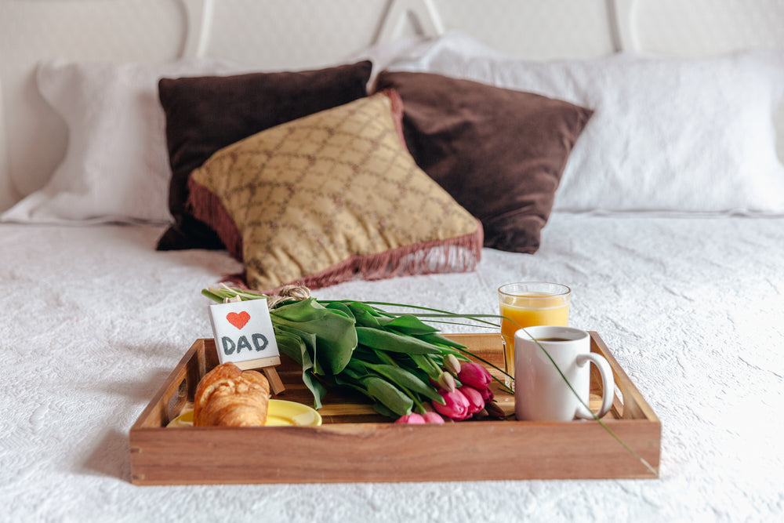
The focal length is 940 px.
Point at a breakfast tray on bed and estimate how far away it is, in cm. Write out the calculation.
Location: (389, 441)
Opposite edges: (130, 437), (659, 437)
Size in pixels = 659 - 130 = 529 px
Physical size ≈ 43.4 cm
Distance from the camera = focal length · physical size / size in pixels = 940 · 43.4 / 529 = 77.1 cm
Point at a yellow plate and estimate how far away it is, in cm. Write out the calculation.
Location: (273, 415)
Opposite edges: (166, 425), (320, 414)
Size in pixels = √((320 - 166)² + (425 - 414)²) = 154 px
Physical size ≈ 14.0 cm
Distance from the camera = focal length · physical size / size in pixels = 940 · 14.0 / 154 = 85.5 cm
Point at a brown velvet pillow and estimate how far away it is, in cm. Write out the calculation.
Location: (237, 121)
Opposite edges: (157, 245), (368, 61)
Size in pixels = √((368 - 157)² + (245 - 61)²) = 280 px
Physical size ≈ 52.5 cm
Distance from the camera = focal length · physical size / size in pixels = 940 · 52.5 / 280 = 176.2 cm
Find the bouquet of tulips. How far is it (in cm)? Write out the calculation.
Location: (378, 357)
Opposite edges: (201, 291), (502, 413)
Size in pixels = √((502 - 201)² + (413 - 291)²) = 325 px
Physical size ≈ 30.6 cm
Distance from the camera = focal length · physical size / size in pixels = 940 · 30.6 / 325 = 88.5 cm
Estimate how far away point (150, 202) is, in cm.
190.9
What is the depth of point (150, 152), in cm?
192.2
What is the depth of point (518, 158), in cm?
171.2
